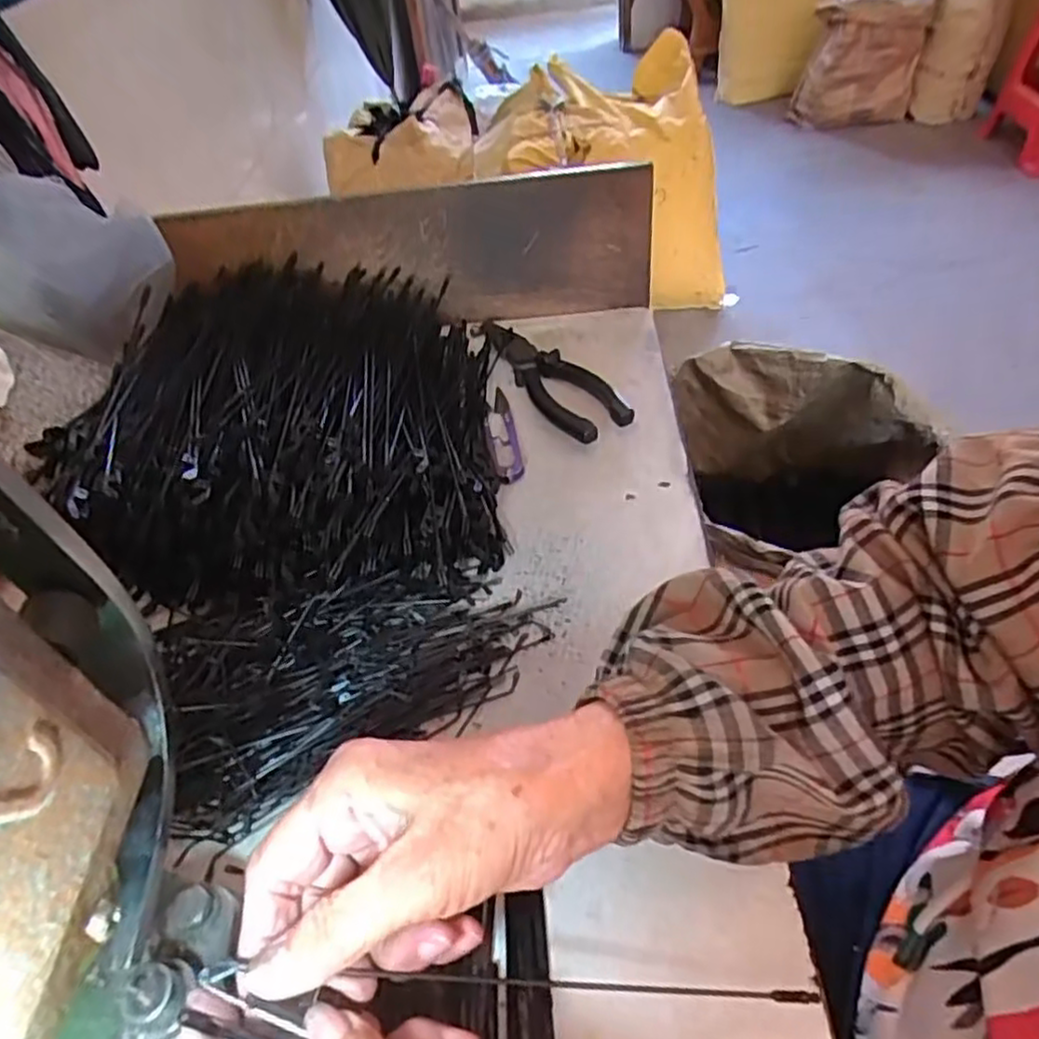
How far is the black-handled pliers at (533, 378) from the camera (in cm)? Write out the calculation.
Opposite edges: (479, 327), (630, 424)
Real size across the line of sight: about 13.4 cm
Size in pixels = sqrt((630 - 479)^2 + (424 - 327)^2) = 179 px
Focal length: about 710 px
Distance from the camera = focal length * real size / size in pixels = 710 * 13.4 / 179 = 53.2 cm
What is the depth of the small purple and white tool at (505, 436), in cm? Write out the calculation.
Opposite edges: (494, 390), (517, 481)
Real size across the line of sight: about 6.5 cm
Size in pixels = sqrt((517 - 494)^2 + (481 - 390)^2) = 94 px
Distance from the camera = focal length * real size / size in pixels = 710 * 6.5 / 94 = 49.1 cm
